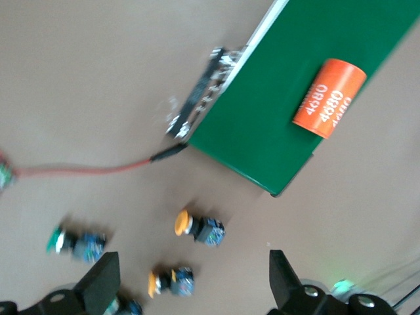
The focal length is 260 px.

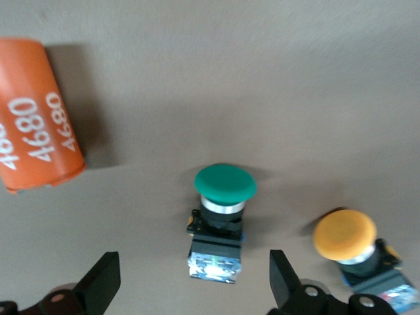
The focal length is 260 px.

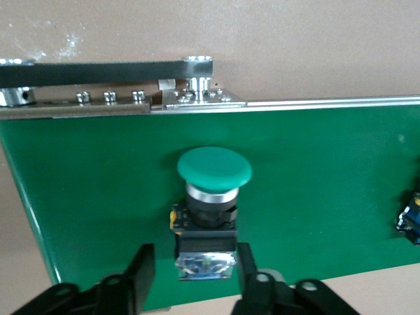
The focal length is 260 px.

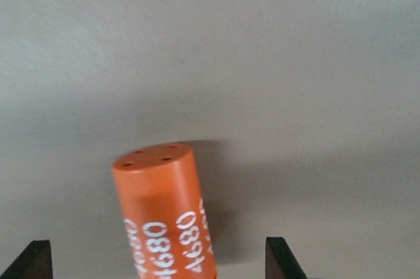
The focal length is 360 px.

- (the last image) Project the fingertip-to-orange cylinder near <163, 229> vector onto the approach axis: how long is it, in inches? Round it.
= 1
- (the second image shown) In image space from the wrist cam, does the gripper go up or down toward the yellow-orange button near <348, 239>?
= up
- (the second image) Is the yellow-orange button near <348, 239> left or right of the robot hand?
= right
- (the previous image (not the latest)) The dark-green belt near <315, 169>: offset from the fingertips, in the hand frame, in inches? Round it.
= right: 3, up: 2, forward: 0
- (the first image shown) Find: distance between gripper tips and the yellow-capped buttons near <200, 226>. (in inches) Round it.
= 10
